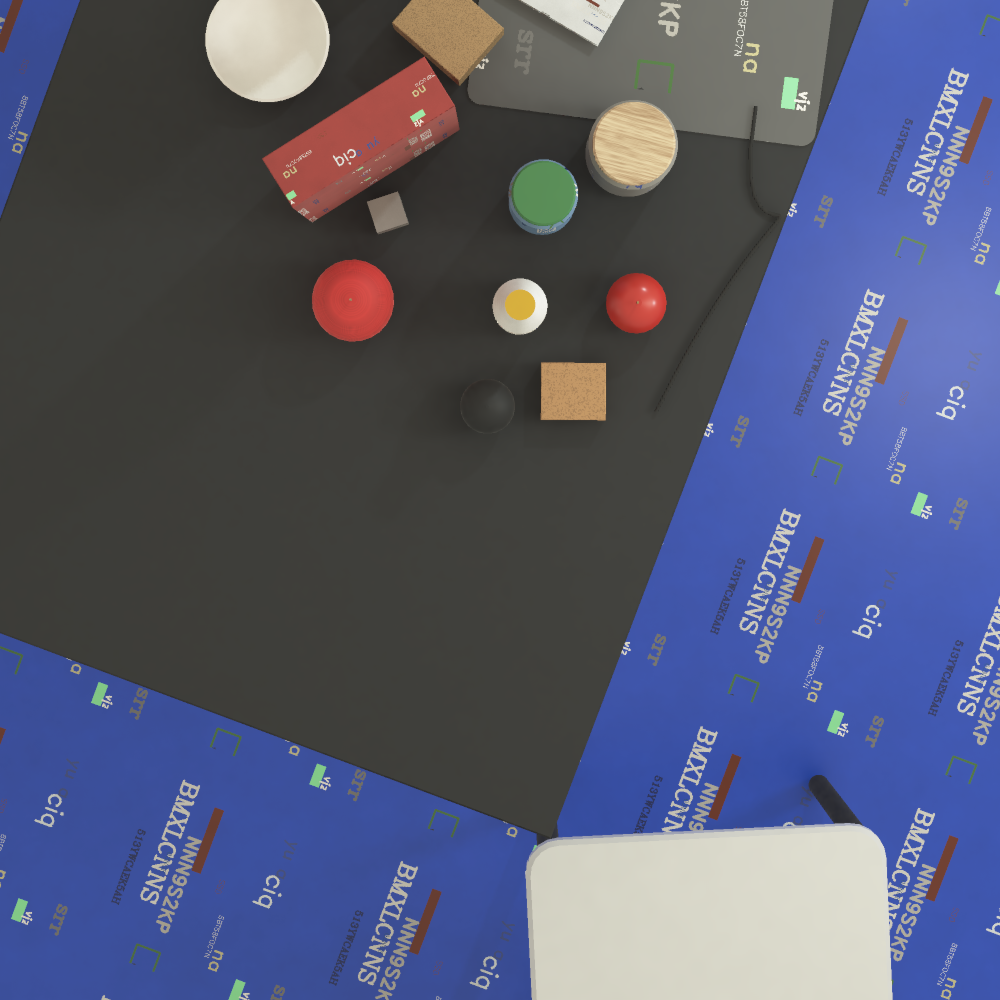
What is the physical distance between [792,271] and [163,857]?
1186mm

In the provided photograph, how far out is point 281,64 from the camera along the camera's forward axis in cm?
284.3

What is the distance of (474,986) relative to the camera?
382.0cm

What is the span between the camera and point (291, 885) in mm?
3814

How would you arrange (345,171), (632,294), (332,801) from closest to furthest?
(345,171) < (632,294) < (332,801)

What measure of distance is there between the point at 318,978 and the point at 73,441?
3.980ft

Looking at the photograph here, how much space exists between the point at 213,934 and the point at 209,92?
4.636 feet

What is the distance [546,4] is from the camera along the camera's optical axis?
282.9cm

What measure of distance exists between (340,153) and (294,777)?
141.4cm

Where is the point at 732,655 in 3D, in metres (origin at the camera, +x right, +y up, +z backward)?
(0.321, -0.215, -3.797)

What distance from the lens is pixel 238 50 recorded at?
2843 mm

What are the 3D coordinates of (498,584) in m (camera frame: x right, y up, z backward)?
(-0.002, -0.088, -2.873)

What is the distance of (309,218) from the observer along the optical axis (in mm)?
2795

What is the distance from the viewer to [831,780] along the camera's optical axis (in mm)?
3805

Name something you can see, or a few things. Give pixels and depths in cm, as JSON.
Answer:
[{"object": "box", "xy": [364, 141], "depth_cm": 259.1}]

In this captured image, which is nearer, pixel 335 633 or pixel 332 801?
pixel 335 633

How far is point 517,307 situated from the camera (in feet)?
8.859
